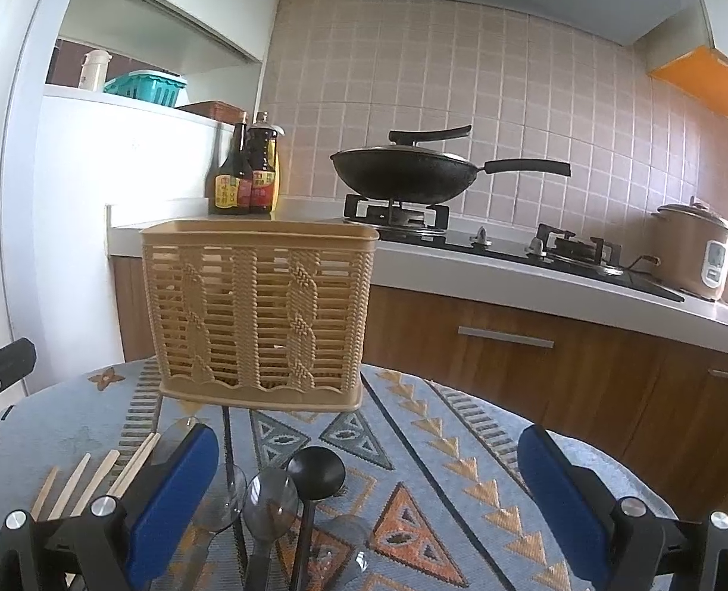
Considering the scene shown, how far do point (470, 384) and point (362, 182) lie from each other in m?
0.39

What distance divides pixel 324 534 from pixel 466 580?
9.0 cm

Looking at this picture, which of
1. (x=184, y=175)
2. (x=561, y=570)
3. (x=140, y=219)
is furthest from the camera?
(x=184, y=175)

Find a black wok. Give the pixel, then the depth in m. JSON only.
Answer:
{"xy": [403, 173], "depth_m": 0.597}

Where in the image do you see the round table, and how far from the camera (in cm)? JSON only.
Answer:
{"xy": [492, 538], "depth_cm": 18.4}

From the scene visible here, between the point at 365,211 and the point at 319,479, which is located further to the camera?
the point at 365,211

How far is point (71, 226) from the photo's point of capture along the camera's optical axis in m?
0.46

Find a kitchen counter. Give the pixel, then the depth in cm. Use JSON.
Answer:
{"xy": [552, 283], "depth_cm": 40.8}

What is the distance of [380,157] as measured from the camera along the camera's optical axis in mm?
585

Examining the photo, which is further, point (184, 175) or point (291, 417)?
point (184, 175)

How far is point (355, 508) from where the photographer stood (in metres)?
0.21

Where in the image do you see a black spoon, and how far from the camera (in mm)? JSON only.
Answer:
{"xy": [308, 515], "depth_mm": 196}

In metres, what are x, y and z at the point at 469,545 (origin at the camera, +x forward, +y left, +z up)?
(0.180, -0.065, -0.153)

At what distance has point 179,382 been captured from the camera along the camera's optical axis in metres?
0.22

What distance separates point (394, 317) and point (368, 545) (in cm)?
30.6

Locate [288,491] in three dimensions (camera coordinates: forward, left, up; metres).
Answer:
(0.202, 0.048, -0.122)

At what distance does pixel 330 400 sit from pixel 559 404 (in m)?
0.39

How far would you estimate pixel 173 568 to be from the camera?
14.0cm

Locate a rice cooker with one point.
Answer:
(697, 250)

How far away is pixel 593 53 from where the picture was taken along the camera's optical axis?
2.509 ft

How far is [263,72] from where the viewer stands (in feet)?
3.08

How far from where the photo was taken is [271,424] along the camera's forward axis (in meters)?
0.28
